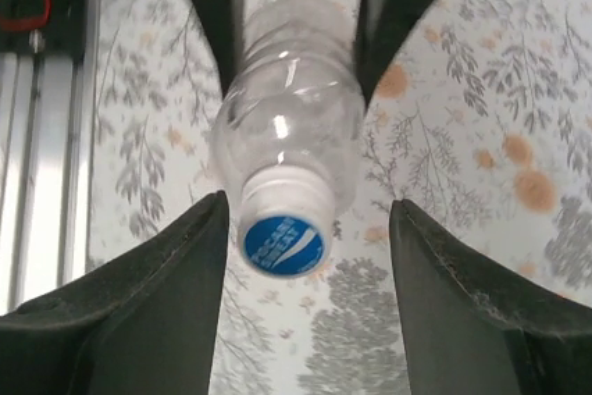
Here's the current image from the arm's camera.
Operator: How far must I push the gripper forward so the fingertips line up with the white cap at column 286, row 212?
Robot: around 7mm
